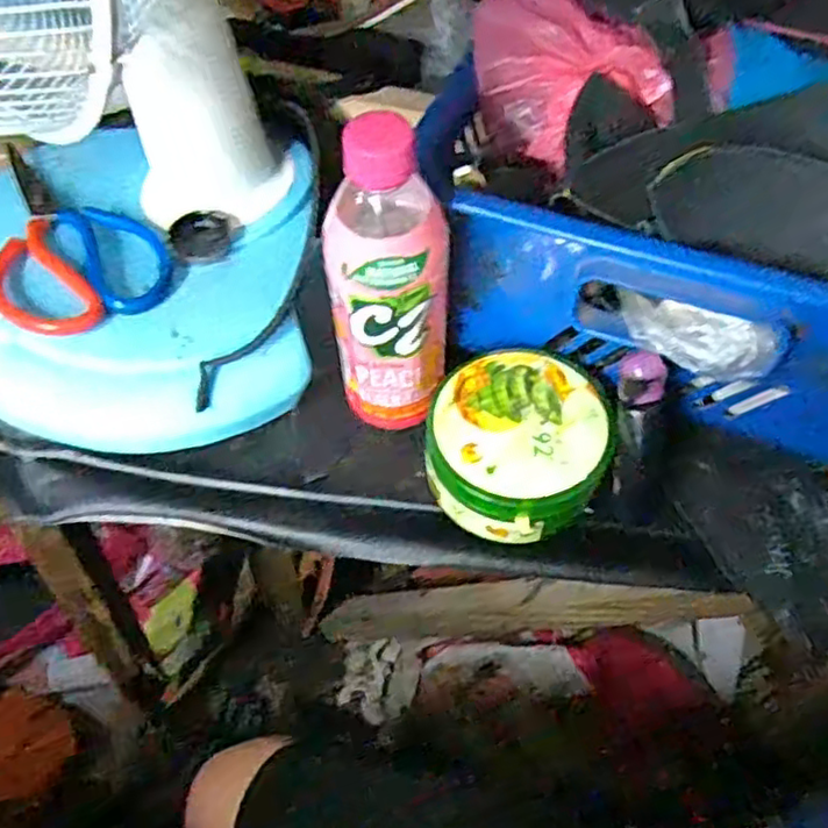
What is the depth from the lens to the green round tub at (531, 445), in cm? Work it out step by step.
Opposite edges: (520, 348), (520, 544)
Physical size across the line of sight ~ 11.3 cm
Apparent size = 544 - 348 = 196 px
Focal length ~ 770 px
Distance = focal length * physical size / apparent size = 770 * 11.3 / 196 = 44.4 cm
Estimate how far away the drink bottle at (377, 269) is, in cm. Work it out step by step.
Opposite edges: (385, 109), (385, 429)
Physical size across the line of sight ~ 16.9 cm
Apparent size = 429 - 109 = 320 px
Distance = focal length * physical size / apparent size = 770 * 16.9 / 320 = 40.7 cm
